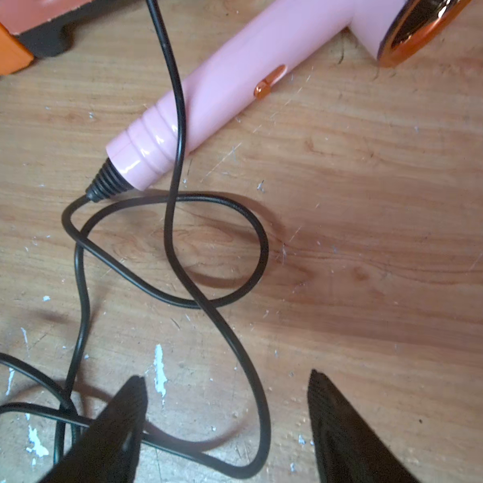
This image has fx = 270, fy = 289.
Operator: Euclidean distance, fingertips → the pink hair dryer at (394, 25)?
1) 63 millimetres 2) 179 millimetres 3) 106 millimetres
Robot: 2
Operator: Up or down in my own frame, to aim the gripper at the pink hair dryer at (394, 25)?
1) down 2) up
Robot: 2
